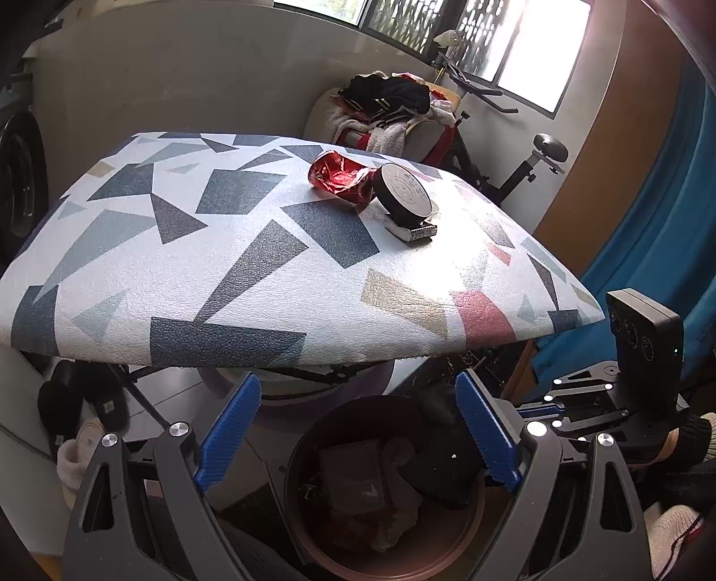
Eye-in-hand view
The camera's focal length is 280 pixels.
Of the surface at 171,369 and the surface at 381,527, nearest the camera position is the surface at 381,527.
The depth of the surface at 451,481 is 17.3 centimeters.
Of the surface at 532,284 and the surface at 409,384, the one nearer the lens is the surface at 532,284.
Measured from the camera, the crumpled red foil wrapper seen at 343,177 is 36.7 centimeters away.
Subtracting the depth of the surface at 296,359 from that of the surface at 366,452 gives 18.9 centimeters.
